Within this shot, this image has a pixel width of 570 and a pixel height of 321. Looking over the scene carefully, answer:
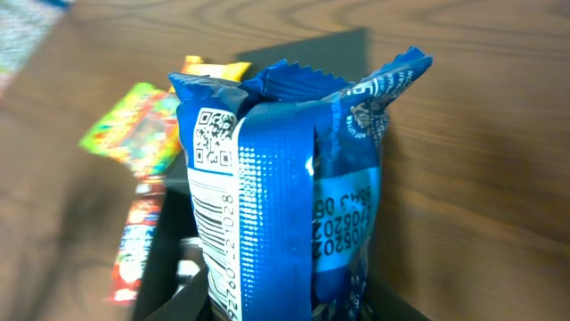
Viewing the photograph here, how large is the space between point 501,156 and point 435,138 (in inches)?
2.26

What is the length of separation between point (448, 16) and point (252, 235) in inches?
15.44

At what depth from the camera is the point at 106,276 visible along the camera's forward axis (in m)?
0.373

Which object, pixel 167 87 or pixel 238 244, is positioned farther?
pixel 167 87

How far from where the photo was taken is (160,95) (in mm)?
456

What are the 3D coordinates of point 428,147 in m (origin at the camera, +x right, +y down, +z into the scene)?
(0.147, -0.012, 0.288)

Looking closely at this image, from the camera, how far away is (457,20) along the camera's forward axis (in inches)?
13.09

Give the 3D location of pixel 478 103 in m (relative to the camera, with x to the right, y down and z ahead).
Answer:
(0.197, -0.055, 0.287)

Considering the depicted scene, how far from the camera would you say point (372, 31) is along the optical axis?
0.371 m

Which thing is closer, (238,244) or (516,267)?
(238,244)

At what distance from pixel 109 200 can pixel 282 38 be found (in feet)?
1.153

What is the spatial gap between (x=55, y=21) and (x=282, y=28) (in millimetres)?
746

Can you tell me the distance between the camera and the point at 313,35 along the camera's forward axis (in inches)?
16.08

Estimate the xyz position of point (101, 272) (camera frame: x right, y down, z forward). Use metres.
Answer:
(-0.240, 0.150, 0.379)

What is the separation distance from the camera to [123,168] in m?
0.445

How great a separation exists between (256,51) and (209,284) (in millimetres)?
418

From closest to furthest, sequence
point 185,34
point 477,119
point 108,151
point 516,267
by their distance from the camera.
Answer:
point 516,267, point 477,119, point 108,151, point 185,34

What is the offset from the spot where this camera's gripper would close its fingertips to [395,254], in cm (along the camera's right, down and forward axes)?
(10.3, 5.2, 16.6)

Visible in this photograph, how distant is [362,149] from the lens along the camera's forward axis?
0.201ft

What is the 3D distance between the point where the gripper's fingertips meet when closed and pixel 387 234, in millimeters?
205

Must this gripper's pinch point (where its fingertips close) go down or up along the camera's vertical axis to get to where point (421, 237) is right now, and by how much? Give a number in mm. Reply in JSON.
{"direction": "down", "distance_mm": 36}

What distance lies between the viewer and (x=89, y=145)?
502mm

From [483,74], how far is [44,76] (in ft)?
2.865

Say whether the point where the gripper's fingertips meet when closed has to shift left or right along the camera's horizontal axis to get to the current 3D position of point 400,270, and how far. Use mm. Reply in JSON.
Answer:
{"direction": "right", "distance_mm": 105}

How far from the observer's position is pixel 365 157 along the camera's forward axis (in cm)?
6.2

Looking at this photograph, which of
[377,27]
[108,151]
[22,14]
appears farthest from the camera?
[22,14]

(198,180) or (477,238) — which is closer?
(198,180)
